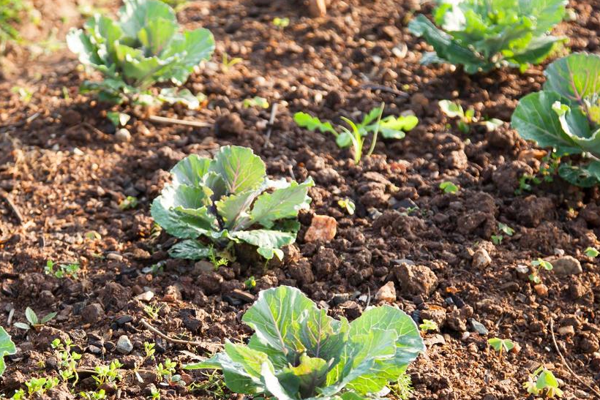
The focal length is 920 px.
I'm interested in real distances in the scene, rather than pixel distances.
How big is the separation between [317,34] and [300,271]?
6.37 feet

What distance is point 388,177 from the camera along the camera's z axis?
14.3 ft

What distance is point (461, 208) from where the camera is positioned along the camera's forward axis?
13.8 feet

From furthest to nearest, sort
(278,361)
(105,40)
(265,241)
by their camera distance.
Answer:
(105,40)
(265,241)
(278,361)

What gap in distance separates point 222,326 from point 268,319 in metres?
0.45

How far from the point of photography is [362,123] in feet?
15.1

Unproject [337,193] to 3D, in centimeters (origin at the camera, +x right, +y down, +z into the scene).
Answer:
(17, -3, 424)

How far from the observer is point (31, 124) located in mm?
4626

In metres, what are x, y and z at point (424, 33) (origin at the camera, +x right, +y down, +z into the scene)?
(0.64, -0.87, 4.88)

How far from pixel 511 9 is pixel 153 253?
88.5 inches

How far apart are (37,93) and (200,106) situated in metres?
0.91

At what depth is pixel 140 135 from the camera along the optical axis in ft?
14.9

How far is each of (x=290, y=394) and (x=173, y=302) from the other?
78 cm

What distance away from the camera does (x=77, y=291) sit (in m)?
3.67

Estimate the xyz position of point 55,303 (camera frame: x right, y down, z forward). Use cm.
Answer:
(-99, 42, 362)

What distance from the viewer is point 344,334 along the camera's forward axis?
3.13 metres

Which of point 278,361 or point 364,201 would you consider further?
point 364,201

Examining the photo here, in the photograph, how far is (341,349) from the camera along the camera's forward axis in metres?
3.09

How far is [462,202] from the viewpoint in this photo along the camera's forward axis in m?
4.23

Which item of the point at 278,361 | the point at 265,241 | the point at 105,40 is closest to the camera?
the point at 278,361

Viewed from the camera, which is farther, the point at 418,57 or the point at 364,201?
the point at 418,57

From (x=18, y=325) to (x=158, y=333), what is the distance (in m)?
0.56

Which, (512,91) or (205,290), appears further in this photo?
(512,91)
